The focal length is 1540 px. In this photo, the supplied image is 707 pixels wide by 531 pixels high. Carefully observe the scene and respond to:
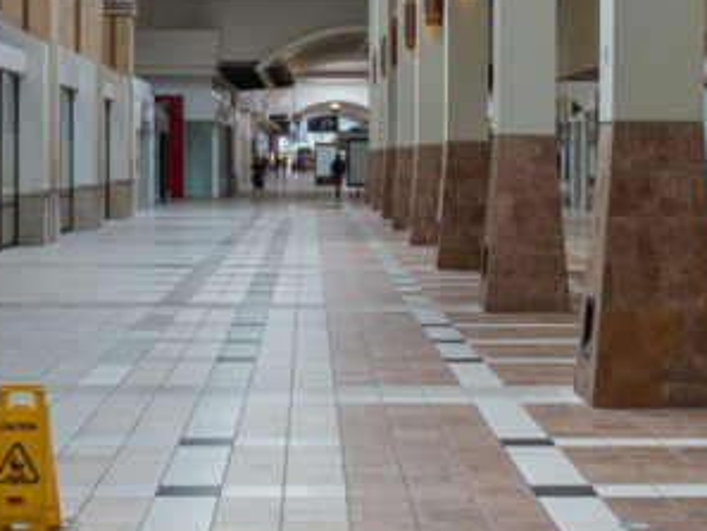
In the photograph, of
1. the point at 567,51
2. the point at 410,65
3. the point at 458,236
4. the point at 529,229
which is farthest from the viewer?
the point at 567,51

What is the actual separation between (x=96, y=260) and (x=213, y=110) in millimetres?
29023

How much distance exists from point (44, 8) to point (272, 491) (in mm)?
19153

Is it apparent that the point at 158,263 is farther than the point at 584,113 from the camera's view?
No

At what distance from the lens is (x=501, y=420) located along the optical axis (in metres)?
7.98

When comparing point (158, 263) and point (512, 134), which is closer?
point (512, 134)

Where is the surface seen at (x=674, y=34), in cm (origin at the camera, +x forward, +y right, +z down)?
(849, 179, -128)

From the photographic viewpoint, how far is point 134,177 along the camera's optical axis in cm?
3552

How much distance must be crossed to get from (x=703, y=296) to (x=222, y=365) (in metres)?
3.21

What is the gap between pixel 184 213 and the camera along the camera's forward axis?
3682cm

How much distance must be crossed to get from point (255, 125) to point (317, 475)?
72.8 metres

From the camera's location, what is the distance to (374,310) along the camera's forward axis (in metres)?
13.5

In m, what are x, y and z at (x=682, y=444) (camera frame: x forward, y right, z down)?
(7.36, 1.56, 0.85)

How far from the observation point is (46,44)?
77.8 feet

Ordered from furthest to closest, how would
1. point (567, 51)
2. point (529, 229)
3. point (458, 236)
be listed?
point (567, 51), point (458, 236), point (529, 229)

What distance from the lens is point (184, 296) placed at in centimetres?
1491

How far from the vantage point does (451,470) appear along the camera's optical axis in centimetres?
669

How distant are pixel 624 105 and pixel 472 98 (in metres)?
9.04

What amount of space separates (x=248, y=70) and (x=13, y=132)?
32814 mm

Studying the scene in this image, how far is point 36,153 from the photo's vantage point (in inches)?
913

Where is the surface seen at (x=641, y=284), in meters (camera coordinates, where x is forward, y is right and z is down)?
(8.48, 1.59, 0.10)

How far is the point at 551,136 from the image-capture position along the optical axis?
43.9 ft

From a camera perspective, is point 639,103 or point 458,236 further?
point 458,236
